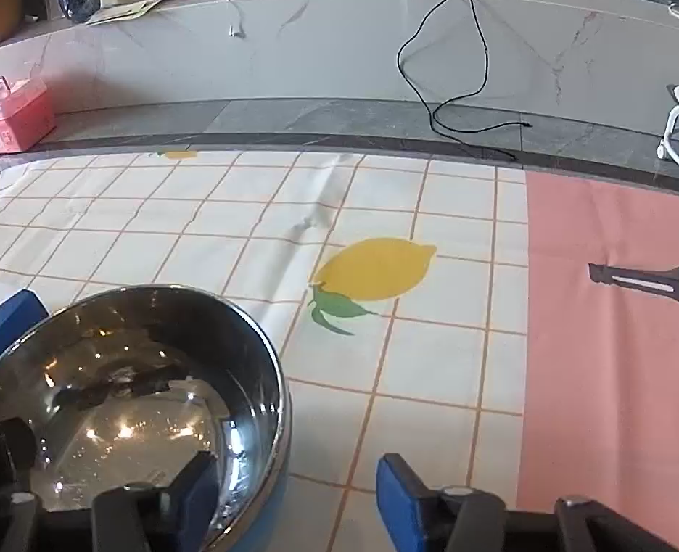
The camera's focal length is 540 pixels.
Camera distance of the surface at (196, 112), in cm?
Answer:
about 142.6 centimetres
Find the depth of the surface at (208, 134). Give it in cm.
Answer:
about 131.5 centimetres
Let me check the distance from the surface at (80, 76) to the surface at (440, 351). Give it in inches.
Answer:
about 63.8 inches
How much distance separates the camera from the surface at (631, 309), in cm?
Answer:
about 26.5 centimetres
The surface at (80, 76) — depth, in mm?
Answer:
about 1474 millimetres
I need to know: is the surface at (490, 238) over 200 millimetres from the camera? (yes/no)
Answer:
yes
